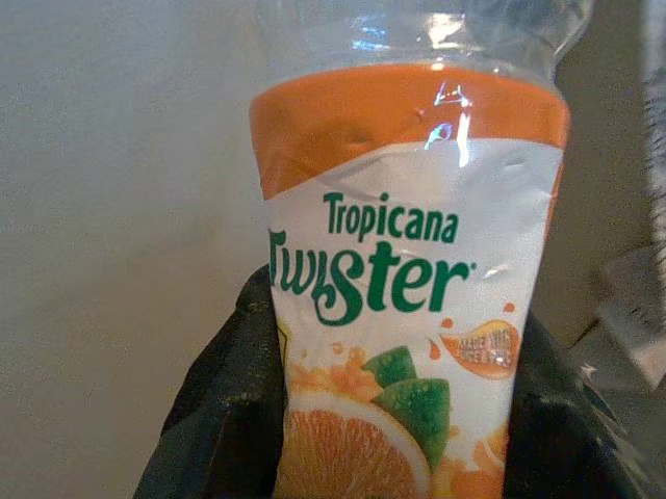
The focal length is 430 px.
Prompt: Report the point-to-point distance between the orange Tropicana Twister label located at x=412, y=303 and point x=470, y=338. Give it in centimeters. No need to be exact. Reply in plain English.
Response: Straight line: 1 cm.

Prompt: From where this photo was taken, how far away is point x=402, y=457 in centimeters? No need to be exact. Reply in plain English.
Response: 6 cm, roughly.

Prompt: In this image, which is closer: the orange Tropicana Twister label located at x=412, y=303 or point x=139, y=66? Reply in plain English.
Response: Pretty sure it's the orange Tropicana Twister label located at x=412, y=303.

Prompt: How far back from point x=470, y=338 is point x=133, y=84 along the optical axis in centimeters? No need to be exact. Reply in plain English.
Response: Estimated 14 cm.

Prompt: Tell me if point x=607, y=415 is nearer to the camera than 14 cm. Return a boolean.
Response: true

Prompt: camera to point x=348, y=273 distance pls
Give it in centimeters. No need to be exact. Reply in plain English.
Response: 6 cm, roughly.

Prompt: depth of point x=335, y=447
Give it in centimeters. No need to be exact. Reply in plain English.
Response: The depth is 6 cm.

